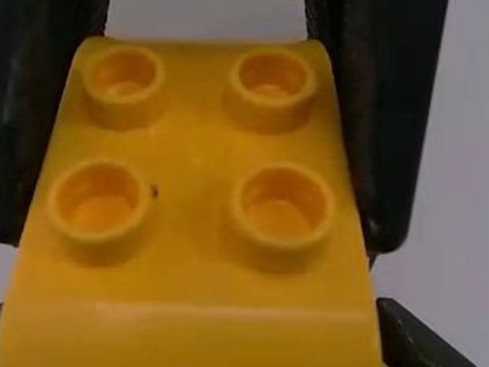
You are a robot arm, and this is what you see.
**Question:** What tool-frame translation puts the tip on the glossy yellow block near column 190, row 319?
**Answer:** The move is 0.0 inches right, 1.3 inches up and 1.2 inches back.

